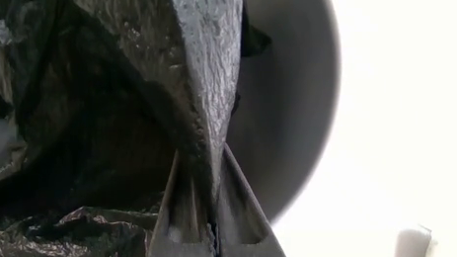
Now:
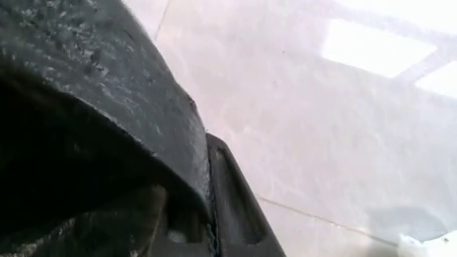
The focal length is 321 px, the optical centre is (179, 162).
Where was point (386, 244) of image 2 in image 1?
[426, 228]
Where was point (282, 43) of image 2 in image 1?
[364, 20]
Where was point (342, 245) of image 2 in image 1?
[386, 223]
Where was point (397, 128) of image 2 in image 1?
[456, 123]
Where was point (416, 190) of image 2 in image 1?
out of view
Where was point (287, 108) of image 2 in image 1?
[357, 86]
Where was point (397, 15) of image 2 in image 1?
out of view
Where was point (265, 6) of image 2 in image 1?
out of view
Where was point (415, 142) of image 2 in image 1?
out of view
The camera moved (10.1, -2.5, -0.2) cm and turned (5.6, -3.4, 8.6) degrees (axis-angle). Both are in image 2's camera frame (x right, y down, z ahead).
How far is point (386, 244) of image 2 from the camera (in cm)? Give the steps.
Same point in image 1: (426, 228)
Lens distortion: small
Corrected for the turn = (426, 228) rotated by (-5.6, 3.4, -8.6) degrees = (474, 223)
Disparity in x = 474 - 386 = 88 px
Pixels from centre = 474 - 179 = 295 px
Depth = (focal length * move right - pixels from centre * move ahead) / disparity = (321 * 10.1 - 295 * (-0.2)) / 88 = (3242.1 - (-59)) / 88 = 3301.1 / 88 = 37.5 cm
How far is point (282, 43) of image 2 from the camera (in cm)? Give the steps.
Same point in image 1: (364, 20)
Lens distortion: small
Corrected for the turn = (364, 20) rotated by (-5.6, 3.4, -8.6) degrees = (361, 25)
Disparity in x = 361 - 282 = 79 px
Pixels from centre = 361 - 179 = 182 px
Depth = (focal length * move right - pixels from centre * move ahead) / disparity = (321 * 10.1 - 182 * (-0.2)) / 79 = (3242.1 - (-36.4)) / 79 = 3278.5 / 79 = 41.5 cm
